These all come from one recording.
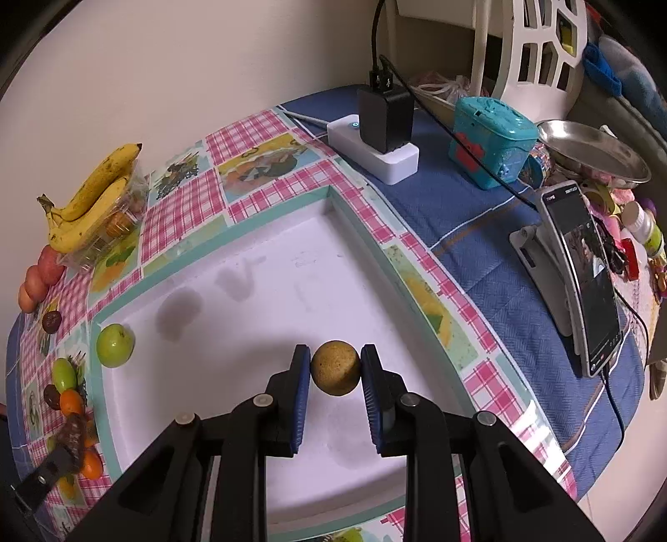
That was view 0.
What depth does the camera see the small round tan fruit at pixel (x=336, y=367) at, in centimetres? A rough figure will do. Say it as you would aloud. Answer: eleven centimetres
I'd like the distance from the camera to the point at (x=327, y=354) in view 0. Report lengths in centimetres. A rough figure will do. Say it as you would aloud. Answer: eleven centimetres
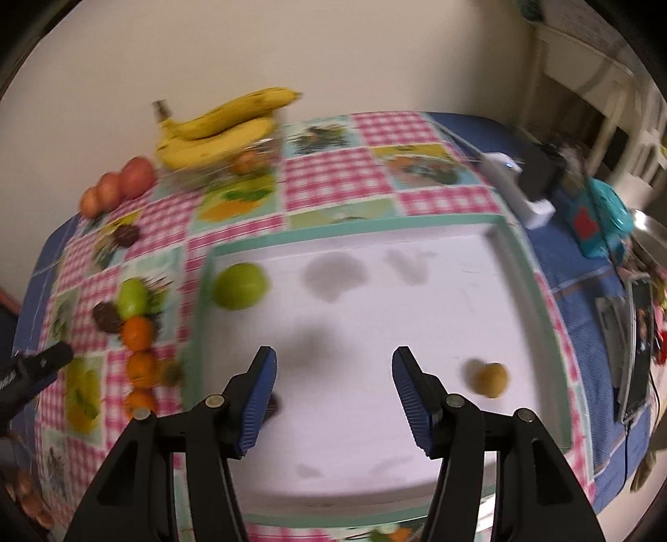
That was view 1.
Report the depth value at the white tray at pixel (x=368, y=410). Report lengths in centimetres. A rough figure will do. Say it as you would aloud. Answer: seventeen centimetres
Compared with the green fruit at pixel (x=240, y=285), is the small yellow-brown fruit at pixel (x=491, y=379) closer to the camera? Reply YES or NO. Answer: YES
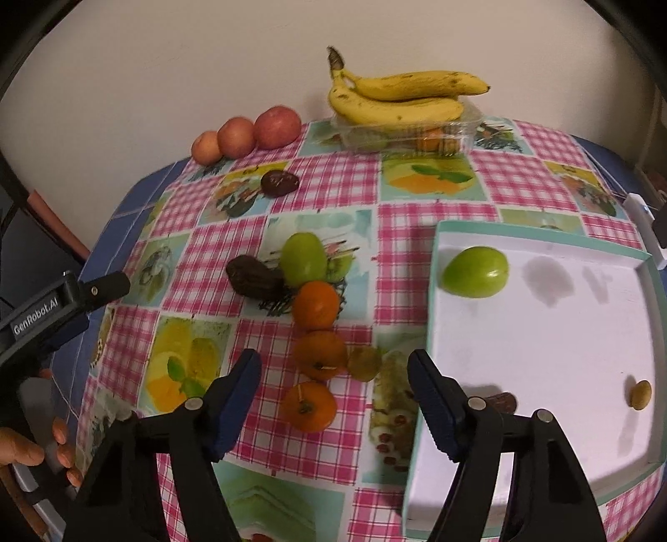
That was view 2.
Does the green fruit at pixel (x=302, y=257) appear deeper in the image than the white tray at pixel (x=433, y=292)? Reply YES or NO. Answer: YES
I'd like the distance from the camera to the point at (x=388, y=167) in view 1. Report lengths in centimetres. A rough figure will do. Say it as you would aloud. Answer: twenty-eight centimetres
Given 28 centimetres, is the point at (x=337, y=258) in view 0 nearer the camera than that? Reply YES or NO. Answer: YES
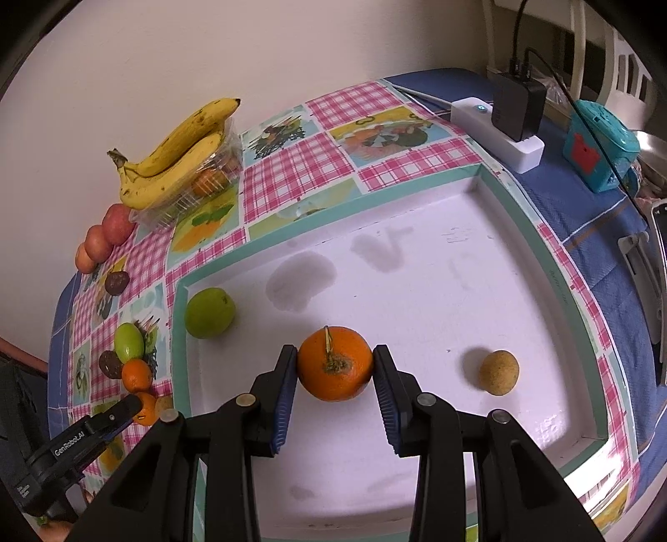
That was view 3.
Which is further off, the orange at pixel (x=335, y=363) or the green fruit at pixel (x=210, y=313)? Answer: the green fruit
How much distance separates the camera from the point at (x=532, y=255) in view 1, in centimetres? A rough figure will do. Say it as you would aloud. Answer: twenty-one centimetres
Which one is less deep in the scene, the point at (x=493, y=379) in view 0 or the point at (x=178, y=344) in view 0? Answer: the point at (x=493, y=379) in view 0
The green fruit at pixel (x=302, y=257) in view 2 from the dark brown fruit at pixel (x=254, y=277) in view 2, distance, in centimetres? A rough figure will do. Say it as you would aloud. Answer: five centimetres
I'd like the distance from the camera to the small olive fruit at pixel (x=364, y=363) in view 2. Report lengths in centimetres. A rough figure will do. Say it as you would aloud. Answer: sixteen centimetres
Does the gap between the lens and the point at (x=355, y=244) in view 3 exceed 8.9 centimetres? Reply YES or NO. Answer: YES
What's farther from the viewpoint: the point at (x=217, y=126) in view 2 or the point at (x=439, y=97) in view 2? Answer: the point at (x=217, y=126) in view 2
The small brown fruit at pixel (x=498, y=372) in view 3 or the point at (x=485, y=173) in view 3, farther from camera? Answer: the point at (x=485, y=173) in view 3
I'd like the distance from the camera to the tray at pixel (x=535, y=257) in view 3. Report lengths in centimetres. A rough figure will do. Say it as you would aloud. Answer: fourteen centimetres
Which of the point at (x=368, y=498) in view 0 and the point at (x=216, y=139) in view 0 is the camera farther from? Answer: the point at (x=216, y=139) in view 0
